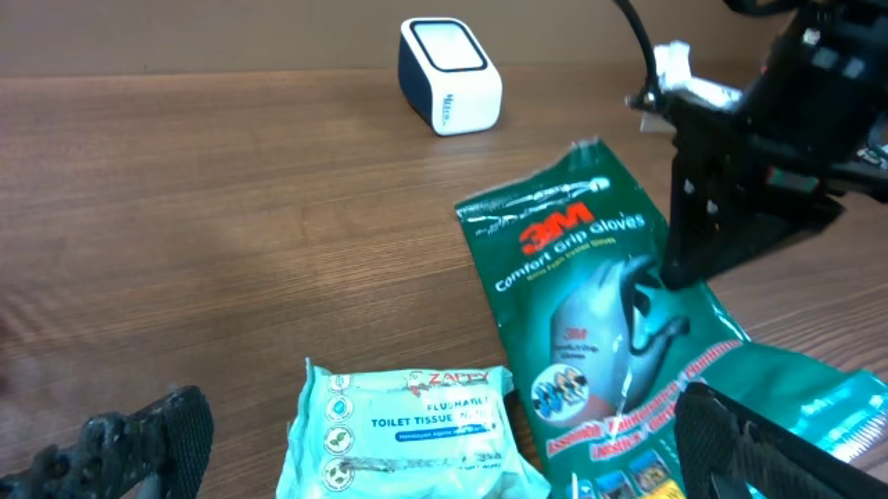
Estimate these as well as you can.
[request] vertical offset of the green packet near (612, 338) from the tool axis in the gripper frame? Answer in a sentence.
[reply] You'd move 0.087 meters down.
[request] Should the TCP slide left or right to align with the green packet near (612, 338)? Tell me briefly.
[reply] Right, no doubt.
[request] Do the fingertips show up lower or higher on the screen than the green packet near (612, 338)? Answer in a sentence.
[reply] The fingertips are lower in the photo.
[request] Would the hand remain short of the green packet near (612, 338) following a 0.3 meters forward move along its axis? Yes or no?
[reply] no
